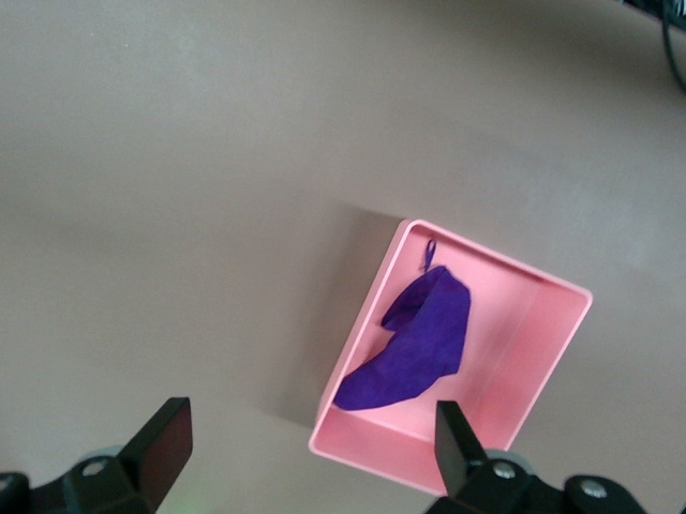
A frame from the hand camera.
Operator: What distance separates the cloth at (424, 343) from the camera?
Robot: roughly 22.1 inches
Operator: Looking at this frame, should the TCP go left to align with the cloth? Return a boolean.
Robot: false
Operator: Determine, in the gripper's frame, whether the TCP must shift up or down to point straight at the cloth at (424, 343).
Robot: down
